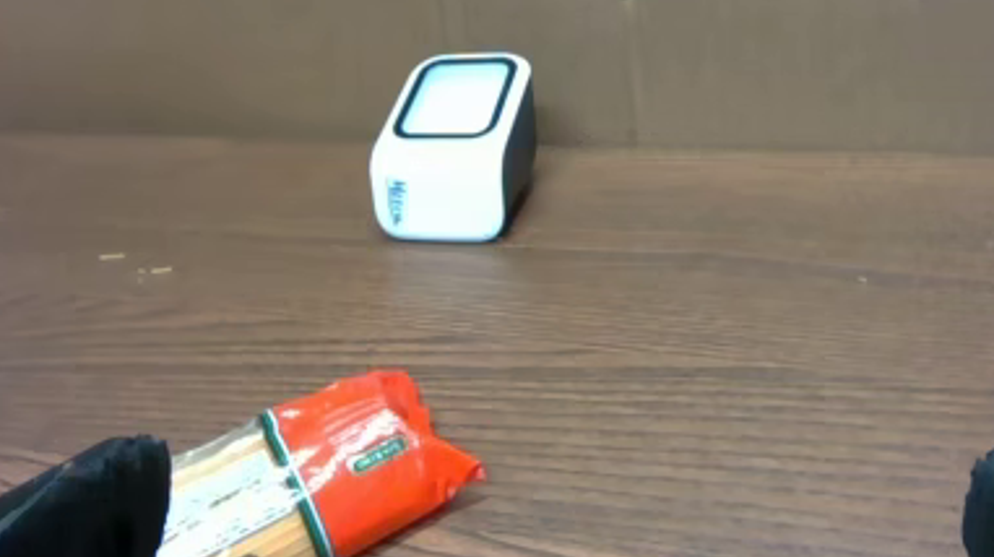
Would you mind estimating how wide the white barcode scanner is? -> About 106 mm across.
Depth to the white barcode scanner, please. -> Looks like 539 mm.
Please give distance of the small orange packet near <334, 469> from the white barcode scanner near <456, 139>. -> I'd say 258 mm.
